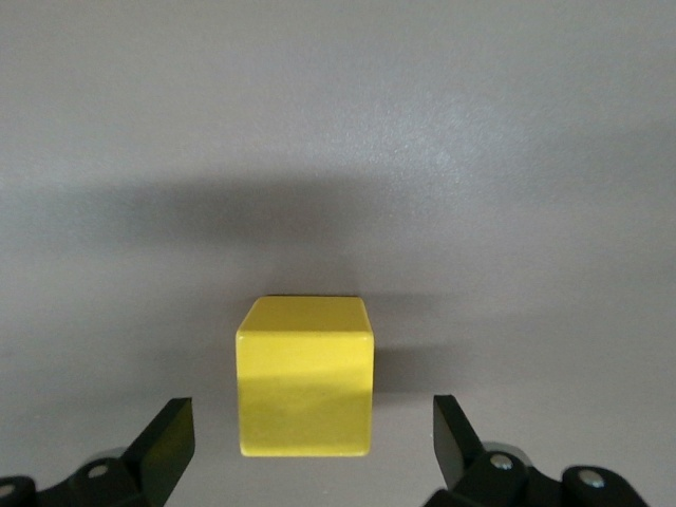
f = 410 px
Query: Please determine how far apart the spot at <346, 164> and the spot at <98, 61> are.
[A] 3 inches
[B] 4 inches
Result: B
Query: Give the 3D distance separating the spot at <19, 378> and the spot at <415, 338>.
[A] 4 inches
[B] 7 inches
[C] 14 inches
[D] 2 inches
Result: B
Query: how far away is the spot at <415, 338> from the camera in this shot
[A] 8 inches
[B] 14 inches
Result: A
